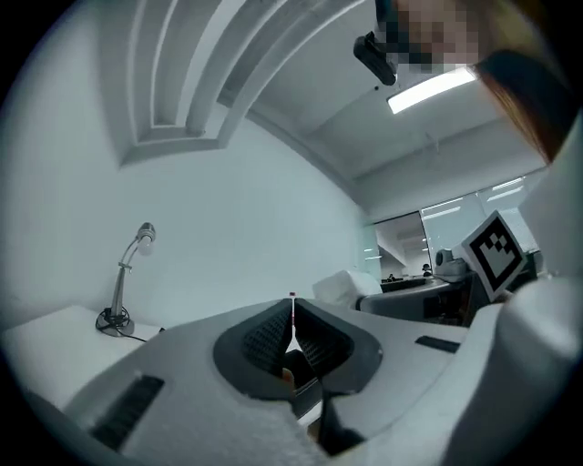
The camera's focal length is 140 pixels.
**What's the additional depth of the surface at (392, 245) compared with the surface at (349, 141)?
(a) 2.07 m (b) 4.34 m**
(a) 2.07 m

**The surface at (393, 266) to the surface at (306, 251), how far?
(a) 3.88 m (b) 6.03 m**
(b) 6.03 m

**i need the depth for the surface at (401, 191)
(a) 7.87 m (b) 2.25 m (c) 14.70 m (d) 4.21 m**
(b) 2.25 m

